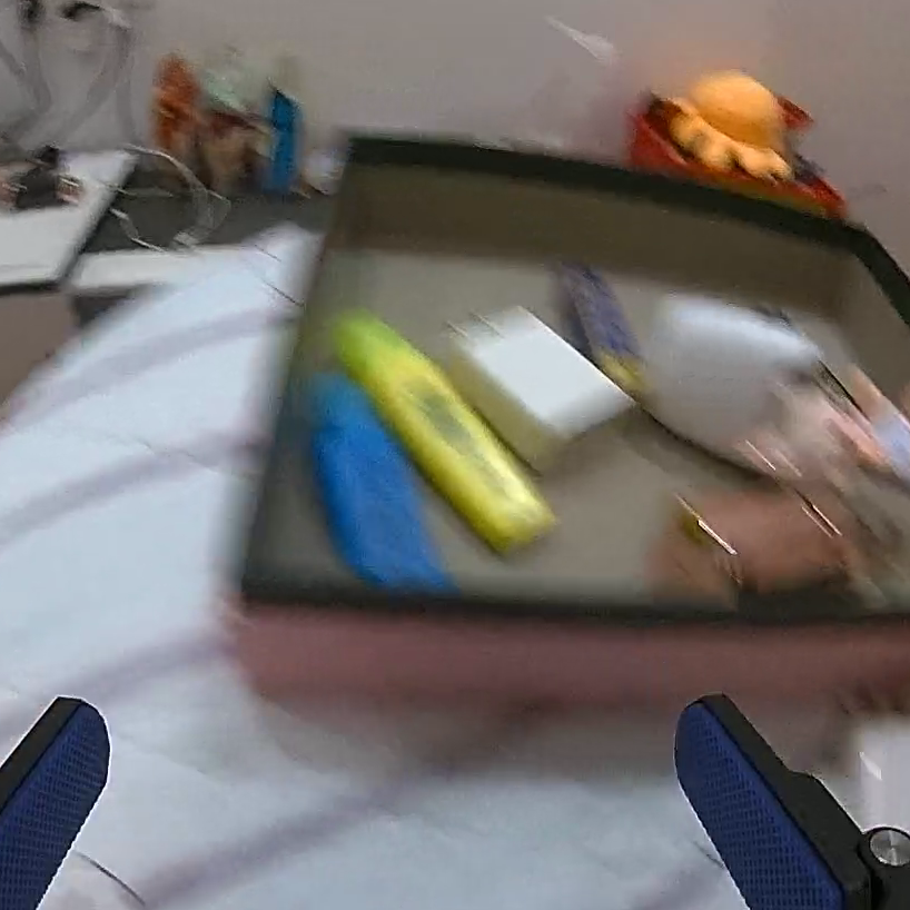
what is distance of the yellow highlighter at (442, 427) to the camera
It's roughly 223 mm from the lens.
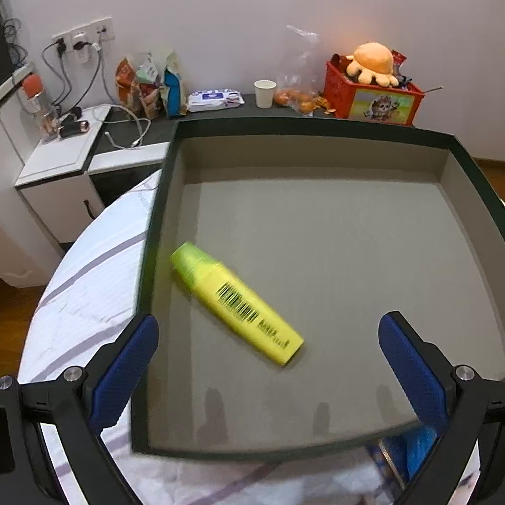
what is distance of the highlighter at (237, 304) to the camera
It's roughly 173 mm from the lens.
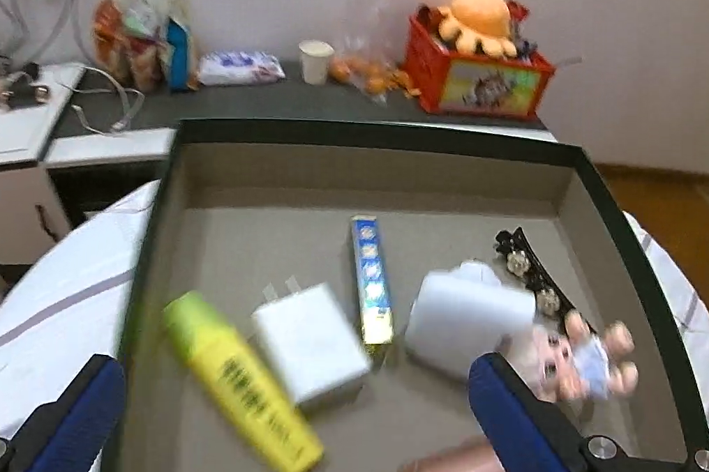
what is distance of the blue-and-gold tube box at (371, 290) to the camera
It's roughly 215 mm from the lens.
